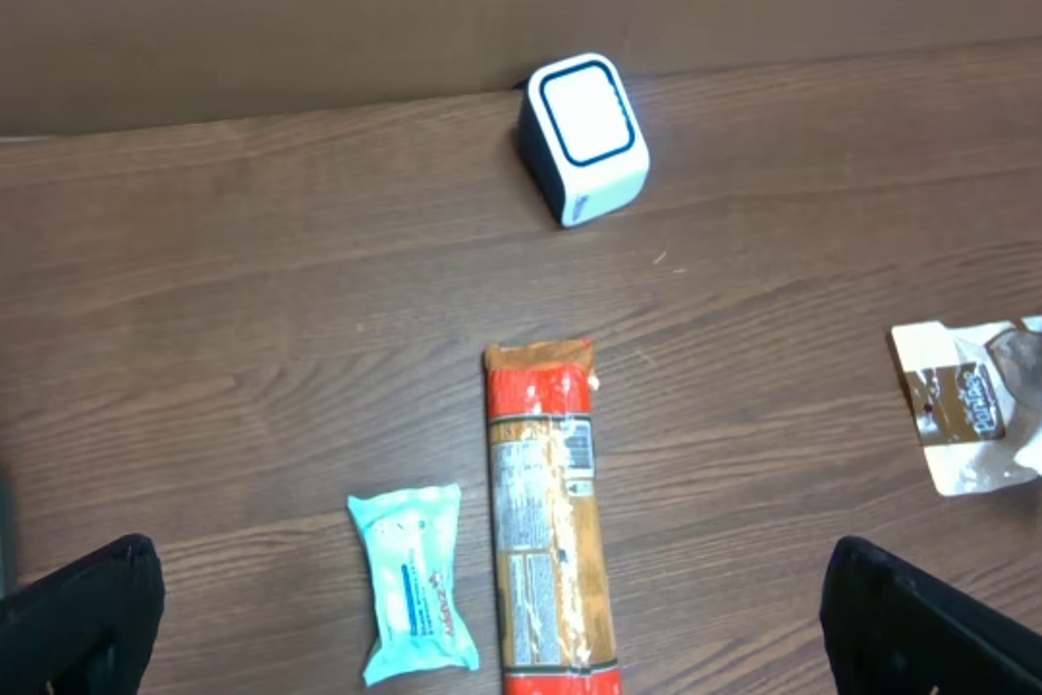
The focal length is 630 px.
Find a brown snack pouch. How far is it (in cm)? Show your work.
Pixel: (560, 647)
Opposite edges: (494, 524), (596, 517)
Apparent size = √((596 - 494)² + (524 - 517)²) = 102 px
True size ≈ 7.7 cm
Distance from the camera = focal length × true size / apparent size = 630 × 7.7 / 102 = 47.6 cm
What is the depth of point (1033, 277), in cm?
64.0
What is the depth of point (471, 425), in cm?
52.2
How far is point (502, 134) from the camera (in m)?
0.624
